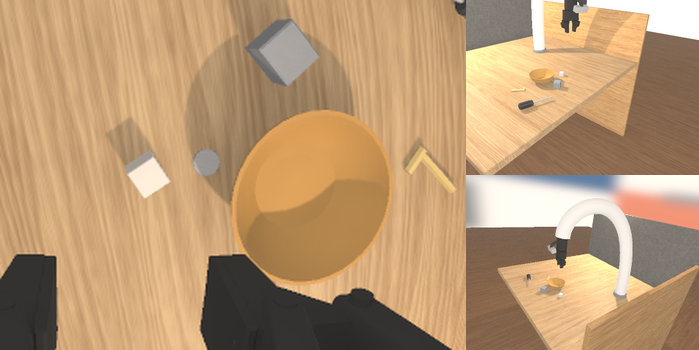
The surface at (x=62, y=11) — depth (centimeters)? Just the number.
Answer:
28.2
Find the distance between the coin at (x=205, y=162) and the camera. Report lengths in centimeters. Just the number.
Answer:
33.3
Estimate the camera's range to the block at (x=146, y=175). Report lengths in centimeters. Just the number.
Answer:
30.5
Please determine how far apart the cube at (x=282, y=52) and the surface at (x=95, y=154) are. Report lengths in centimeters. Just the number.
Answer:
13.8
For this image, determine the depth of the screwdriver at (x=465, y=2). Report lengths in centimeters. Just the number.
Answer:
34.3
